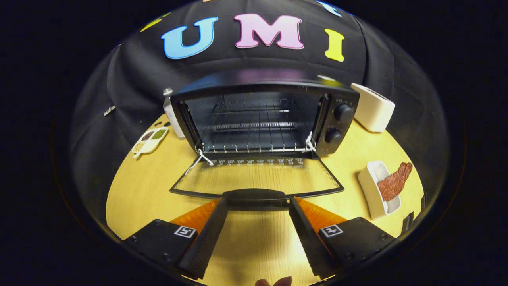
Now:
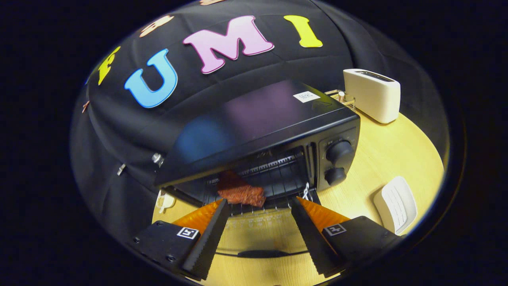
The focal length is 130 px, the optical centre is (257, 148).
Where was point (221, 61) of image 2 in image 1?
[256, 42]
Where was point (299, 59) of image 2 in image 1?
[317, 64]
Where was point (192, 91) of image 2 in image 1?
[218, 57]
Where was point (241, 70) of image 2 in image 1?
[267, 55]
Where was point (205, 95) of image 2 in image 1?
[227, 64]
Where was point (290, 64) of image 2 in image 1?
[309, 66]
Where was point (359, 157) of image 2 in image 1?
[347, 144]
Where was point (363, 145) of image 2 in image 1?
[351, 137]
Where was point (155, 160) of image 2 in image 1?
[165, 93]
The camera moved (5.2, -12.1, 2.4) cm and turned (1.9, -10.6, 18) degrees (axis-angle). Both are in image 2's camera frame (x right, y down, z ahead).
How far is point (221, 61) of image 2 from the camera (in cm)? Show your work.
Match in image 1: (256, 42)
Lens distortion: too large to triangulate
Estimated depth ≈ 43.3 cm
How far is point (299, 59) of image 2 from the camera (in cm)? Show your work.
Match in image 1: (317, 64)
Lens distortion: too large to triangulate
Estimated depth ≈ 46.6 cm
